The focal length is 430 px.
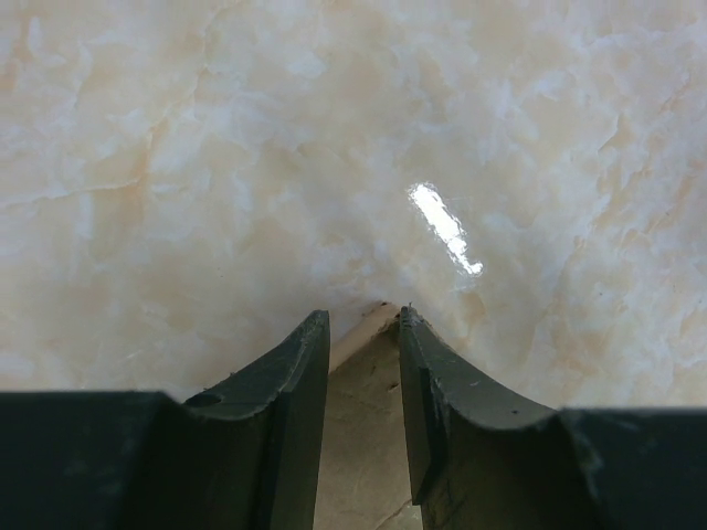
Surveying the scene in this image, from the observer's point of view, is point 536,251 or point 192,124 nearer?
point 192,124

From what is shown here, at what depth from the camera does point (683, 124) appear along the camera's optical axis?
27.0 centimetres

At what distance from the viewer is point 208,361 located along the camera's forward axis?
9.50 inches

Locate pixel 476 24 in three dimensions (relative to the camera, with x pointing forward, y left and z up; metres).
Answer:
(0.250, -0.069, 0.141)

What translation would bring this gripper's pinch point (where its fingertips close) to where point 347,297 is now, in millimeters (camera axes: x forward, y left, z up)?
(100, 8, 1)

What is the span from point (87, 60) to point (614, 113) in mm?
304

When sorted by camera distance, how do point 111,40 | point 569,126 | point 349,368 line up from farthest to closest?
point 569,126
point 111,40
point 349,368

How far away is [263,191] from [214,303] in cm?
6.8

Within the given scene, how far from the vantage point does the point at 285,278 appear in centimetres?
24.4

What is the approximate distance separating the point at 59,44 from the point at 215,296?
0.507ft

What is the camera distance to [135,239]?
0.233 metres

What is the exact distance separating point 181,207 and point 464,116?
0.169 m

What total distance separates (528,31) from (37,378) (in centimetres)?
34.1

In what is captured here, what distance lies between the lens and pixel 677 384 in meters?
0.279

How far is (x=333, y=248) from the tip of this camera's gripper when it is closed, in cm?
10.3

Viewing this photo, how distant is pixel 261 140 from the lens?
0.239 m

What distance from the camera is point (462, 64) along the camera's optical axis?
251 mm

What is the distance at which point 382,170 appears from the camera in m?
0.248

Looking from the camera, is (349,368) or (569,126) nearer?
(349,368)

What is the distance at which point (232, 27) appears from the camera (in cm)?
23.4

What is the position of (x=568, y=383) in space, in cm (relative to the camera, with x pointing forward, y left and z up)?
(26.9, -13.1, -7.4)

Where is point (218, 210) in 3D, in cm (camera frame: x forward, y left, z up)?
(23.8, 7.8, 3.1)

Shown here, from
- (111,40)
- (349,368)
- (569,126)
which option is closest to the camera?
(349,368)

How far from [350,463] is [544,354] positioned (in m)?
0.168

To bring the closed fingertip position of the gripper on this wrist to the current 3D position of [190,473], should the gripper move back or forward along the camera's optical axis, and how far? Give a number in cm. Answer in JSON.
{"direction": "back", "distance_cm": 10.8}

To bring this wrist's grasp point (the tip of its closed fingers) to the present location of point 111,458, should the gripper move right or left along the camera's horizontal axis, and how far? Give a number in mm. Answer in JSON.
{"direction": "left", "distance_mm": 19}
